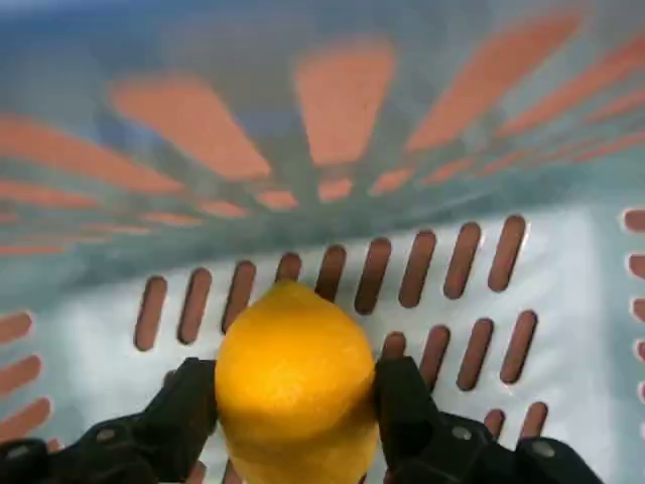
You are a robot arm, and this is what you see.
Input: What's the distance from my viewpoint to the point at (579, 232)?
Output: About 7.2 inches.
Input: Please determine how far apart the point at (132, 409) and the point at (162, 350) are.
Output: About 1.4 inches.
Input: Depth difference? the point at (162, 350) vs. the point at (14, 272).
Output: About 1.2 inches.
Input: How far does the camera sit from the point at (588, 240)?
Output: About 7.2 inches.
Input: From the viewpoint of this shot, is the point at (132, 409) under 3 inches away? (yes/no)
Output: No.
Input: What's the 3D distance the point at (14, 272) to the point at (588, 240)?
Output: About 10.0 inches.
